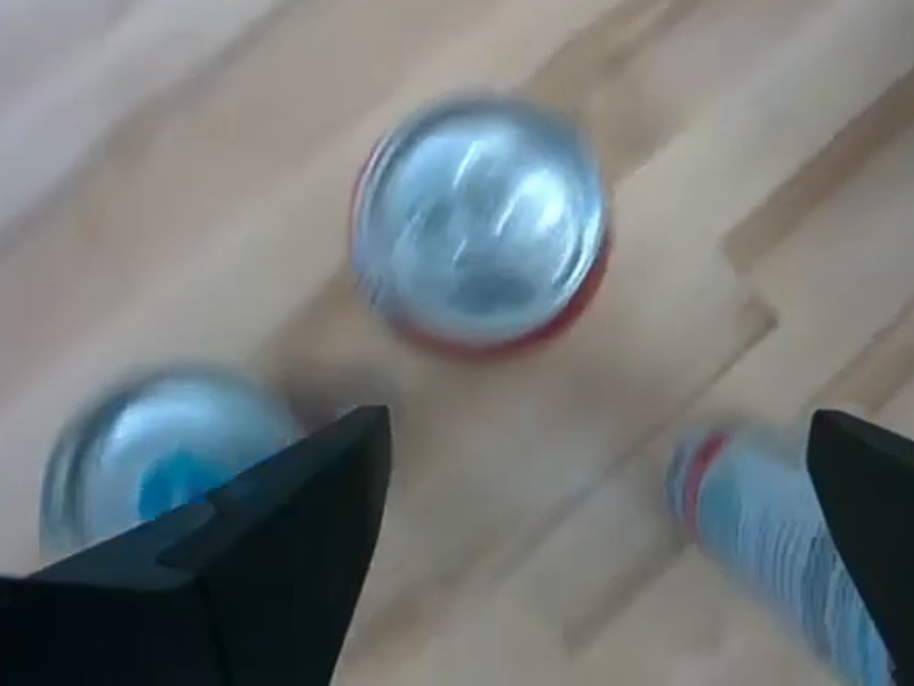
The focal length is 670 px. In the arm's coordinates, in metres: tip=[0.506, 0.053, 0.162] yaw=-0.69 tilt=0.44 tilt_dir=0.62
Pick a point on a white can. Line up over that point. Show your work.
White can: pixel (784, 550)
Where the gripper would land: (521, 399)
Error right in the picture: about 0.056 m
Error up in the picture: about -0.033 m
Picture right, in the arm's axes = (cos(yaw), sin(yaw)) = (cos(-0.69), sin(-0.69)) = (0.771, -0.637)
Picture up, in the arm's axes = (-sin(yaw), cos(yaw)) = (0.637, 0.771)
Move = error right * picture right + error up * picture up = 0.056 * (0.771, -0.637) + (-0.033) * (0.637, 0.771) = (0.022, -0.061) m
Target = tip + move = (0.506, 0.053) + (0.022, -0.061) = (0.528, -0.008) m
Distance to move = sqrt(0.022^2 + (-0.061)^2) = 0.065 m
Lined up before moving (within 0.02 m)? 0.065 >= 0.02, so no
